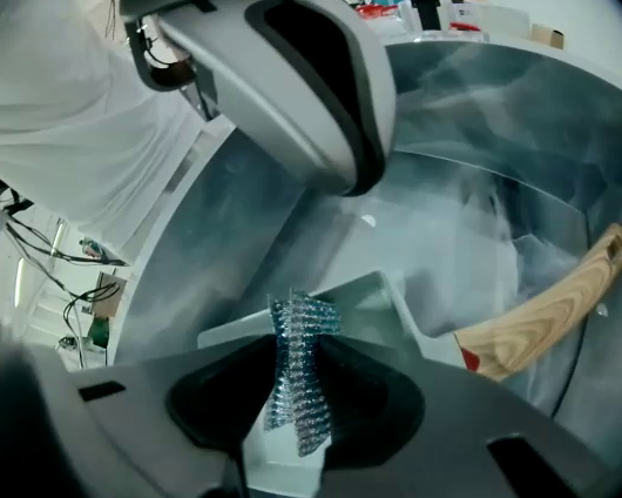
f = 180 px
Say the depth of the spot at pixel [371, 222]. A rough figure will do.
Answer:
176 mm
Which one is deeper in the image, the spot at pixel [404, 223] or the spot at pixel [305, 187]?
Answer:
the spot at pixel [305, 187]
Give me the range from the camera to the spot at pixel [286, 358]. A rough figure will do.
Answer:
94 mm
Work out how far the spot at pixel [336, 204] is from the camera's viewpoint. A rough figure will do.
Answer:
201 mm
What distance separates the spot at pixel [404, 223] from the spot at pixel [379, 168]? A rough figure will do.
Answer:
123 mm
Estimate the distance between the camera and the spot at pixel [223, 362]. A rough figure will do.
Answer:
58 mm
